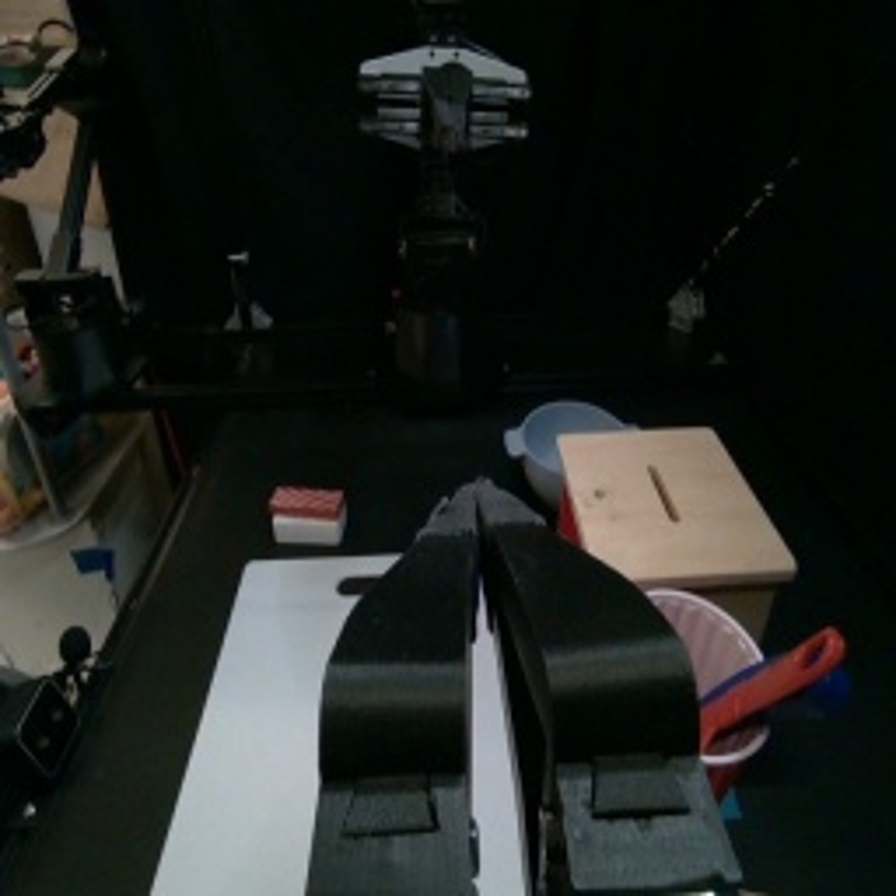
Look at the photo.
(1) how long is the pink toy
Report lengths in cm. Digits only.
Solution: 7.8
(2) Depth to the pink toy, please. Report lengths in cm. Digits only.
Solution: 57.7
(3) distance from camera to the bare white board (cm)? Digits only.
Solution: 44.2
